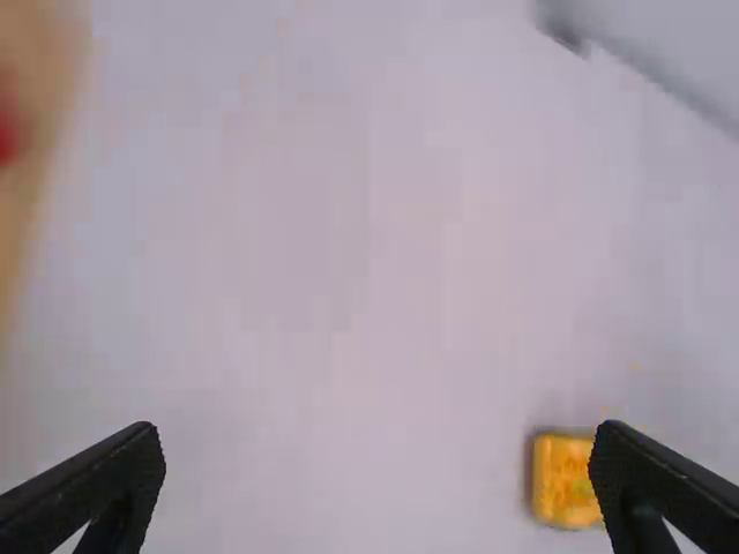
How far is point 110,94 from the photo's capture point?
0.732 feet

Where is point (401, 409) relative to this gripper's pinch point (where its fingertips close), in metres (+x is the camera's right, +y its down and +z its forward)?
(0.013, 0.043, 0.177)

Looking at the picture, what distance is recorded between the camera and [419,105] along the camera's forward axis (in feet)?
1.072

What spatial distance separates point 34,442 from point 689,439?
0.499 meters

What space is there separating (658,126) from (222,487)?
55.8 centimetres

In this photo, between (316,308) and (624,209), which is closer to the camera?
(316,308)

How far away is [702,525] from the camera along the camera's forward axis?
67mm

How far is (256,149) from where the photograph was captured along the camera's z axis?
257 millimetres

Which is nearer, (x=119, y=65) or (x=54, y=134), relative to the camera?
(x=54, y=134)

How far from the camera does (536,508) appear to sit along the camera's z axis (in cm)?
29.4

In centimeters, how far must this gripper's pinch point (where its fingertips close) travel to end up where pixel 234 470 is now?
15.6

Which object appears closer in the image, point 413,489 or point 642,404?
point 413,489

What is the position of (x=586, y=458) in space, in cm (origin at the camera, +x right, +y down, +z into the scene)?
(14.0, 12.0, 30.3)

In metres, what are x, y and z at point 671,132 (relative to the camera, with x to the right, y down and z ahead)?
(0.338, -0.173, 0.516)

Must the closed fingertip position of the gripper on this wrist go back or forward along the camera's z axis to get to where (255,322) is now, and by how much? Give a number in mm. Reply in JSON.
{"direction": "forward", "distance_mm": 144}

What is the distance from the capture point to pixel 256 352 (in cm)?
23.6

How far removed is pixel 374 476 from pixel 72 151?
22.8 cm

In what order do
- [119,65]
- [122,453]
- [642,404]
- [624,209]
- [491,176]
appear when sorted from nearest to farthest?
[122,453]
[119,65]
[491,176]
[642,404]
[624,209]

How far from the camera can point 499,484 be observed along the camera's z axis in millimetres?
299

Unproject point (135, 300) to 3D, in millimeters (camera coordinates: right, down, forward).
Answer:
(-115, 9, 212)

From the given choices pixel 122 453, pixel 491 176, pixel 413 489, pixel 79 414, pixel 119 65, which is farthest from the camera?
pixel 491 176

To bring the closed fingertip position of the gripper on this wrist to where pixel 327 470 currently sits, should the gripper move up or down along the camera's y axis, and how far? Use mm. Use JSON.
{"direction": "down", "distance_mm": 68}

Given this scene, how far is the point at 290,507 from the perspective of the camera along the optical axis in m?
0.230

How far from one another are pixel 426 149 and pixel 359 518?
0.241m

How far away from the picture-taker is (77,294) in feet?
0.660

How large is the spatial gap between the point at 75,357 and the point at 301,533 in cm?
13.9

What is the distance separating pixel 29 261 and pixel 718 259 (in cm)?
63.0
